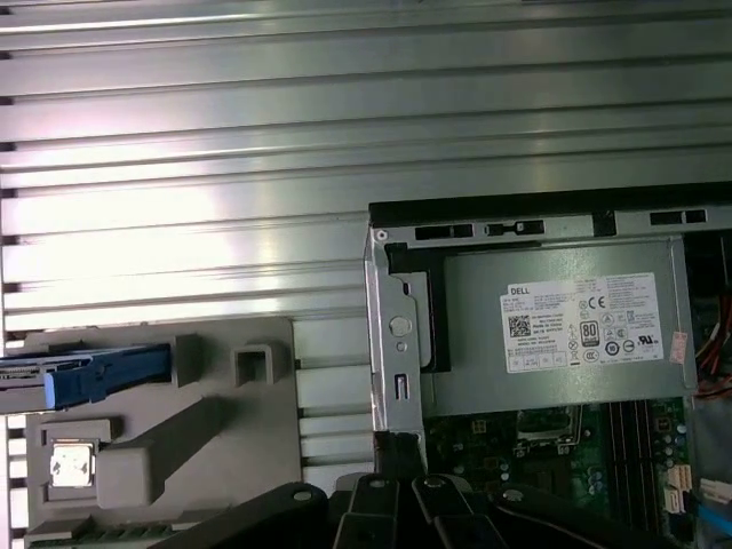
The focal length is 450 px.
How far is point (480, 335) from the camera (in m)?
0.22
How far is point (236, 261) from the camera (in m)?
0.37
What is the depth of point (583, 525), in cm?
9.5
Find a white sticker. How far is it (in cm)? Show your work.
Position in the image: (590, 320)
Edges: (504, 329), (657, 315)
Size in the image = √((657 − 504)² + (329 − 315)²) = 154 px
True size ≈ 7.6 cm
Depth = focal length × true size ÷ size in the image = 450 × 7.6 ÷ 154 = 22.2 cm
